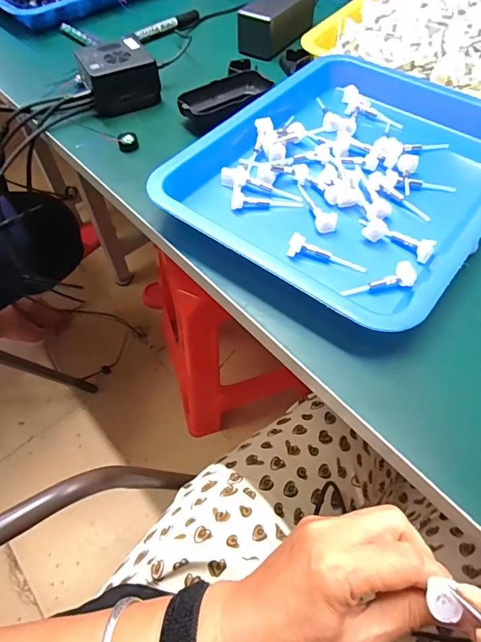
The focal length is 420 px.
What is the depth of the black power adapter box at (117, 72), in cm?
49.1
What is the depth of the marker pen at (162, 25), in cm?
60.7
